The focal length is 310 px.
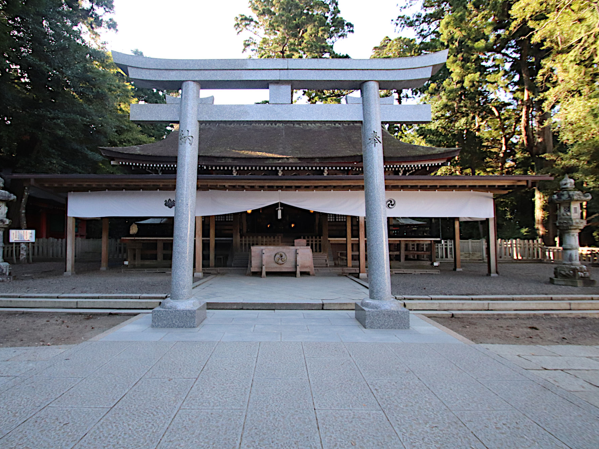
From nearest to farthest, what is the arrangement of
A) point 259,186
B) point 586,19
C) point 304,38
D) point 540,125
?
1. point 259,186
2. point 586,19
3. point 540,125
4. point 304,38

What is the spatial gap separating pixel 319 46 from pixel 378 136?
1916 centimetres

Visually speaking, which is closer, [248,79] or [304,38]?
[248,79]

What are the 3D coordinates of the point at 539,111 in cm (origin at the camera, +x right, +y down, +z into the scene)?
(1340, -634, 1788)

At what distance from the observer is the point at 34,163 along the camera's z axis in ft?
46.1

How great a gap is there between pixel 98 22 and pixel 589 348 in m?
26.4

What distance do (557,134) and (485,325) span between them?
1938 centimetres

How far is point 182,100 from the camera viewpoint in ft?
15.4

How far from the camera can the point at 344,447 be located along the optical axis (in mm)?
1898

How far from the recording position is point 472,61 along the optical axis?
18.3m

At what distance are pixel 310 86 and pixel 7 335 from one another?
5.97 m

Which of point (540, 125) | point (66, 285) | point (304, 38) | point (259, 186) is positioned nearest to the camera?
point (66, 285)

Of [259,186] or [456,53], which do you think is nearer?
[259,186]

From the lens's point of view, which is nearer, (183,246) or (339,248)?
(183,246)

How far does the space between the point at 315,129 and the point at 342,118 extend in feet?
35.9

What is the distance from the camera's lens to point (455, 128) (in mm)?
19714

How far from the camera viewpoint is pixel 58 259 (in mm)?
15217

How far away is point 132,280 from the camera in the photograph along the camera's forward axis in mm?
8509

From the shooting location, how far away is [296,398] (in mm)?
2466

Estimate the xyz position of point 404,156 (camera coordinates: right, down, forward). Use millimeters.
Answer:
(4038, -2641, 12129)

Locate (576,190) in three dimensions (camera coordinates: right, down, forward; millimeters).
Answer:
(7216, -893, 8375)

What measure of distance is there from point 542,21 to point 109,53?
936 inches

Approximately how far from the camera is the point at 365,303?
15.4 feet
